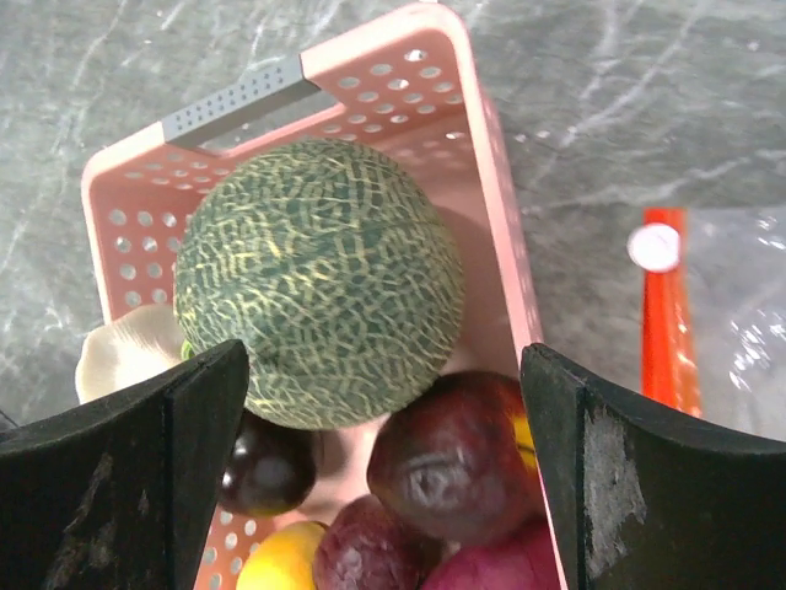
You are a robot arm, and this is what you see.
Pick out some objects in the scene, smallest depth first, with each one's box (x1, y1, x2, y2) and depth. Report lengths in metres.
1. green melon: [174, 140, 464, 429]; 0.152 m
2. orange plastic object: [642, 208, 701, 417]; 0.164 m
3. dark purple fruit: [367, 371, 543, 545]; 0.185 m
4. pink plastic basket: [82, 4, 542, 589]; 0.203 m
5. clear plastic bag: [642, 206, 786, 440]; 0.208 m
6. white vegetable: [75, 304, 184, 403]; 0.216 m
7. dark purple fruit: [313, 495, 441, 590]; 0.234 m
8. dark purple fruit: [219, 411, 317, 517]; 0.243 m
9. yellow fruit: [236, 521, 325, 590]; 0.258 m

